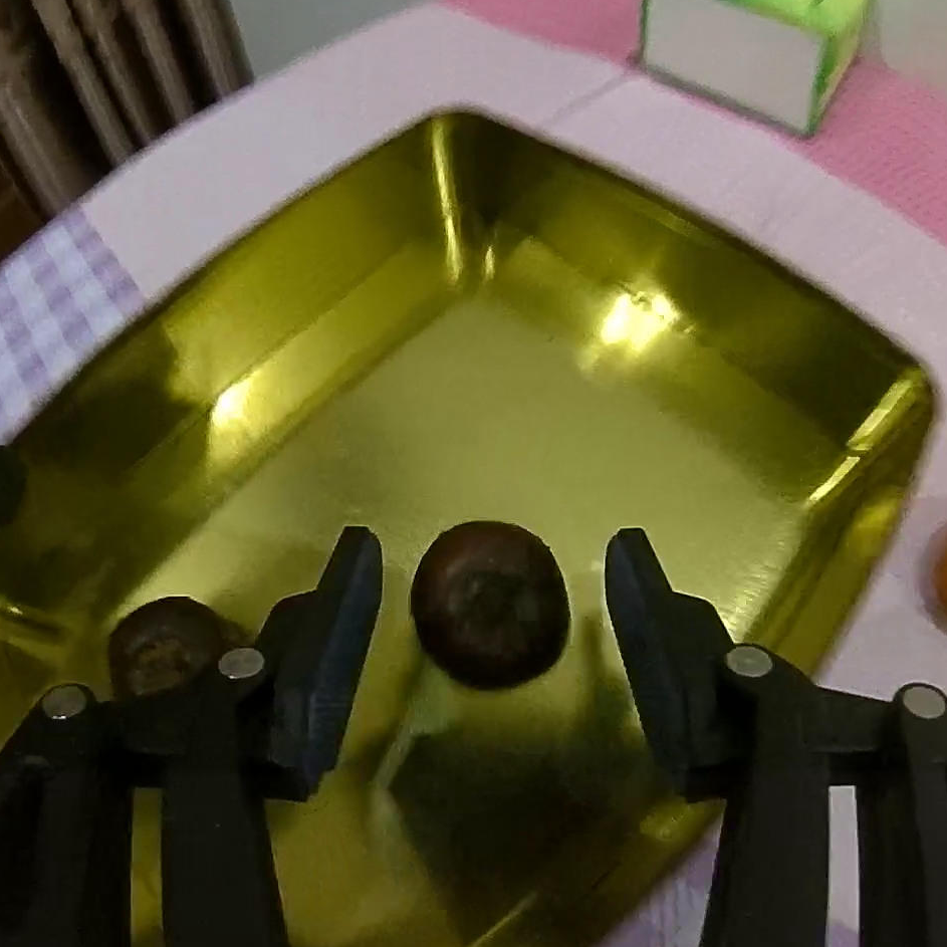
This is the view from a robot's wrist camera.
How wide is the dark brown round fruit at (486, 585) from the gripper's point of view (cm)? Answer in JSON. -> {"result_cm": 3.4}
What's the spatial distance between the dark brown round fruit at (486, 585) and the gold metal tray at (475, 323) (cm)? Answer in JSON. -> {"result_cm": 9.6}
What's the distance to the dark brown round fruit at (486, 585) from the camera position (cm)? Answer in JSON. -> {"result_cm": 12.9}
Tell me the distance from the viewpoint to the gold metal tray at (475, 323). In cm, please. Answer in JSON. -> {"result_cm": 20.1}
